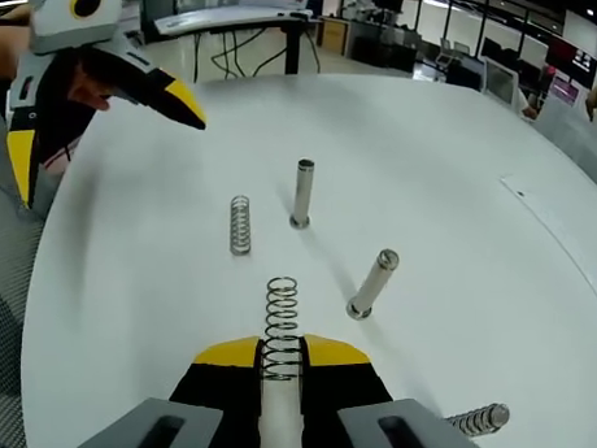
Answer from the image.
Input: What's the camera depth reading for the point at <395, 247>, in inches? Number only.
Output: 8.6
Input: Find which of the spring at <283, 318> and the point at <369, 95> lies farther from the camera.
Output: point at <369, 95>
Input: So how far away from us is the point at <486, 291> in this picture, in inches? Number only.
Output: 7.6
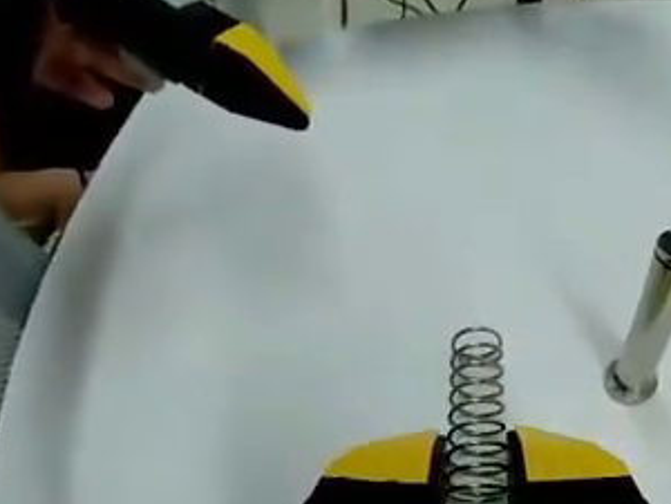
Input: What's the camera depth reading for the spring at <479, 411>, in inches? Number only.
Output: 5.0
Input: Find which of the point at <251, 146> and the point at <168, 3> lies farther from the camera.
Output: point at <251, 146>
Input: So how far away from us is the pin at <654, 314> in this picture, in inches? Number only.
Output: 3.6
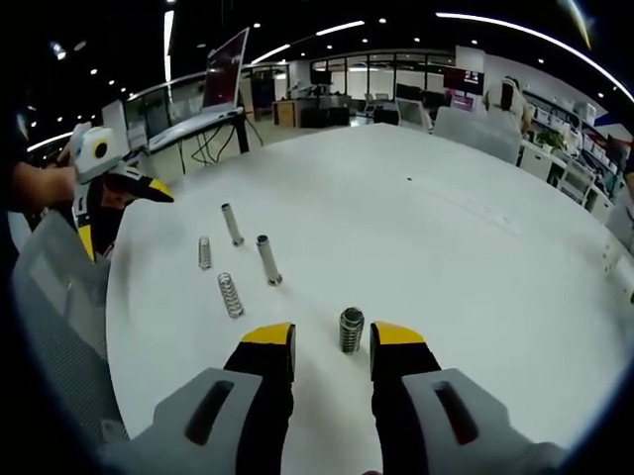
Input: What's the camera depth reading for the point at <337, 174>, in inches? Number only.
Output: 16.8
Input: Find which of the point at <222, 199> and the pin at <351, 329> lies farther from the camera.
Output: point at <222, 199>
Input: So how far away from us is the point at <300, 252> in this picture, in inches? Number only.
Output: 9.7
